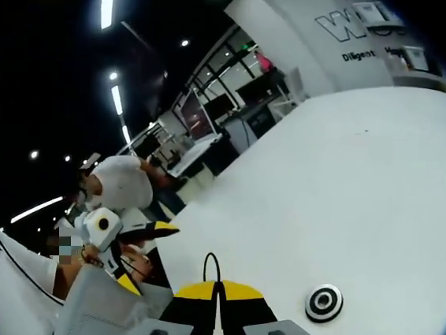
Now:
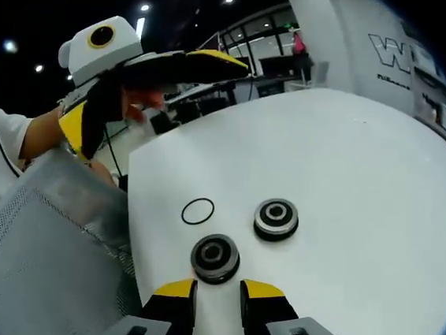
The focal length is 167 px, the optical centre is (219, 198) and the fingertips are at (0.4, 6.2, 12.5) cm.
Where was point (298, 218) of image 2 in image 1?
[342, 297]
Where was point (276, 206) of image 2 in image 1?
[323, 295]
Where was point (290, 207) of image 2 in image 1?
[334, 291]
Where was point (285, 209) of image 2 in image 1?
[330, 295]
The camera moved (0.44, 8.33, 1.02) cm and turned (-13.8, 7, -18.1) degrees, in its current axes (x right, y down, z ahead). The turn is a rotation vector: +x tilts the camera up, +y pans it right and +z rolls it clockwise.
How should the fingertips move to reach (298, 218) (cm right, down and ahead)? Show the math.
In image 1: (342, 297)
Lens distortion: too large to triangulate
Depth ≈ 14.4 cm
Right of the camera ≈ 7.4 cm
Down from the camera ≈ 1.9 cm
Offset = (right, down, depth) − fingertips = (7.4, 1.9, 14.4) − (0.4, 6.2, 12.5) = (7.0, -4.3, 1.9) cm
If I closed now, would that point be between the fingertips? no
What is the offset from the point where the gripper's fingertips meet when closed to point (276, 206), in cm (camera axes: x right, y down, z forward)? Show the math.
In image 1: (323, 295)
Lens distortion: too large to triangulate
Depth ≈ 15.1 cm
Right of the camera ≈ 5.5 cm
Down from the camera ≈ 0.7 cm
Offset = (right, down, depth) − fingertips = (5.5, 0.7, 15.1) − (0.4, 6.2, 12.5) = (5.1, -5.5, 2.6) cm
If I closed now, would that point be between the fingertips? no
